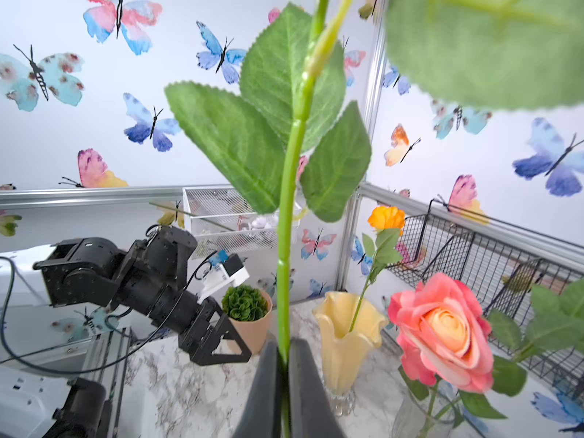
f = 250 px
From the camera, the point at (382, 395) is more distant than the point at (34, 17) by 17.7 cm.
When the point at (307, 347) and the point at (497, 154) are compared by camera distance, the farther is the point at (497, 154).
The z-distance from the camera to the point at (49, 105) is 46.3 cm.
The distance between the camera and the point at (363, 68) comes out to 74.1 cm.
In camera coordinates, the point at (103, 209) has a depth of 56.1 cm.
